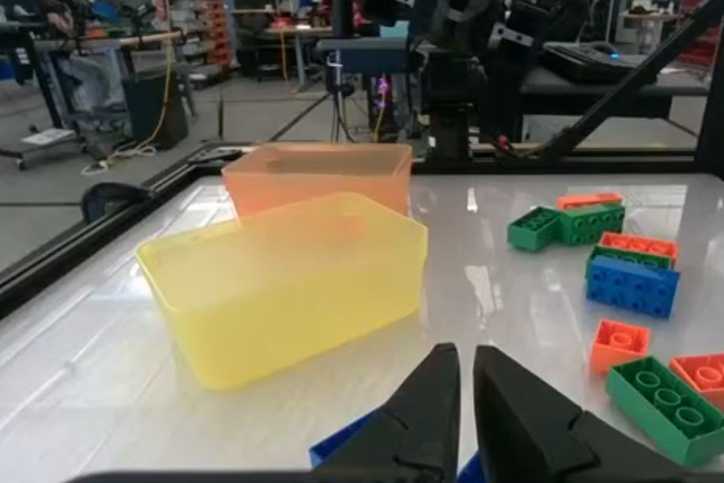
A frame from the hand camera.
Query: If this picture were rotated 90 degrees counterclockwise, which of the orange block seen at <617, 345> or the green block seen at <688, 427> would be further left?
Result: the orange block
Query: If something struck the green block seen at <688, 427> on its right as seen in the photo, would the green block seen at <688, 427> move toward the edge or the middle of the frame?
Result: the middle
